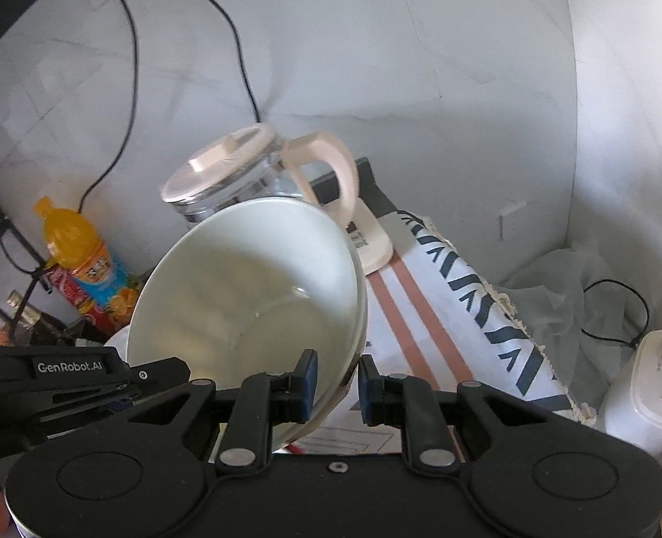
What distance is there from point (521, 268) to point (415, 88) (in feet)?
2.03

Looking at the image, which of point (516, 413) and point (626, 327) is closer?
point (516, 413)

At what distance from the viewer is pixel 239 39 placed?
0.37m

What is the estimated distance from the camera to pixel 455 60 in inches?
18.32

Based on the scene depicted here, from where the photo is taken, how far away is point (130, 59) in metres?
0.34

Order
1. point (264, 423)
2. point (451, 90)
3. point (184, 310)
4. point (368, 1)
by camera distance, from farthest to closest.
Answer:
point (451, 90) > point (368, 1) > point (184, 310) > point (264, 423)

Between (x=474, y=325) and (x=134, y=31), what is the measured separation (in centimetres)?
54.8

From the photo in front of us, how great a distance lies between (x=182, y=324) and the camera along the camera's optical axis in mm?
192

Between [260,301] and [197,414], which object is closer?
[197,414]

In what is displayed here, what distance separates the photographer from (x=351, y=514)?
0.04 meters

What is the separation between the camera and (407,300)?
0.37 metres

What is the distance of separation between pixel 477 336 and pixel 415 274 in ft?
0.37

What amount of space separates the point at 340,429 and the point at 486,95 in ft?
1.94

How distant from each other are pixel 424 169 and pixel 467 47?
0.808ft

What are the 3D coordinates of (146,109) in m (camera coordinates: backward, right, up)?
(-0.391, -0.262, 0.227)

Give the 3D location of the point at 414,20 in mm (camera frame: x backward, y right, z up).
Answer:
(-410, 127, 386)

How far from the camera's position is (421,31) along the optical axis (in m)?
0.42

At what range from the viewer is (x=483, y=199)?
26.52 inches

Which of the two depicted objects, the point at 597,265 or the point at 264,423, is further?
the point at 597,265

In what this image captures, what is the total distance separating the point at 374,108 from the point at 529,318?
61.1 centimetres

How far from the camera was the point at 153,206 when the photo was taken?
48.3 centimetres

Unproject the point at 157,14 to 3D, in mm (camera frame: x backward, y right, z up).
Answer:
(-311, -232, 339)

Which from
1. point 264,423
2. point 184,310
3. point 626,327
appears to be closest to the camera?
point 264,423
